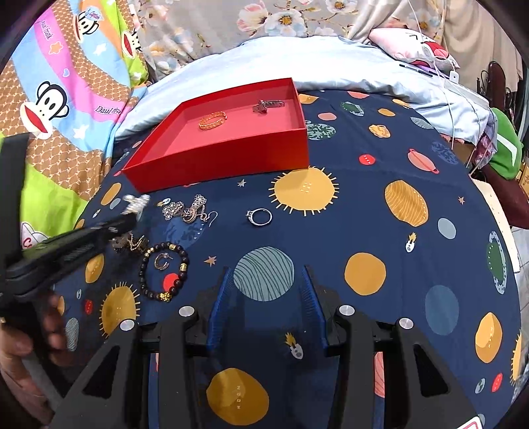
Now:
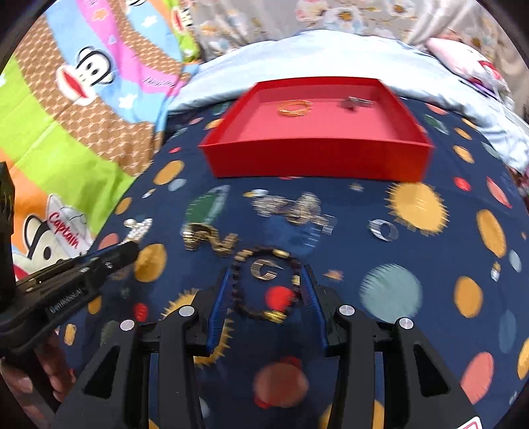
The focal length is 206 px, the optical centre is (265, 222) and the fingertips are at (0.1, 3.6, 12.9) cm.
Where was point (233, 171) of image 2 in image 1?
[151, 186]
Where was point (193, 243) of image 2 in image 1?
[120, 247]
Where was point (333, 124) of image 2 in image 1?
[241, 129]
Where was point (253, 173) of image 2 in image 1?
[165, 186]
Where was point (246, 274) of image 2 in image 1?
[150, 267]
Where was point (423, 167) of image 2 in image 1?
[306, 151]
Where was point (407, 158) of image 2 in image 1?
[288, 146]
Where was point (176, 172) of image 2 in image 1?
[115, 193]
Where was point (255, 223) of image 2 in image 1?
[162, 226]
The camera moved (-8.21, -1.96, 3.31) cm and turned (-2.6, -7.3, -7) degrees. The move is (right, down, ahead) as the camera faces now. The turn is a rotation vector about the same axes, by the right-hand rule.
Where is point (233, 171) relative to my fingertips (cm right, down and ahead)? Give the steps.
Match in image 1: (151, 186)
Lens distortion: too large to triangulate
Depth ≈ 22.8 cm
Right of the camera ≈ -3.6 cm
Down from the camera ≈ -5.8 cm
Offset = (right, down, depth) - fingertips = (-3.6, -5.8, 22.8) - (0.1, 3.6, 12.9) = (-3.7, -9.4, 9.9) cm
Between the fingers? no
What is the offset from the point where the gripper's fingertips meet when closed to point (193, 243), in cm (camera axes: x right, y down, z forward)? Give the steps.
Match in image 1: (120, 247)
Lens distortion: too large to triangulate
Depth ≈ 19.8 cm
Right of the camera ≈ -7.3 cm
Down from the camera ≈ 2.2 cm
Offset = (right, down, depth) - fingertips = (-7.3, 2.2, 19.8) - (0.1, 3.6, 12.9) = (-7.4, -1.4, 6.9) cm
Between the fingers? no
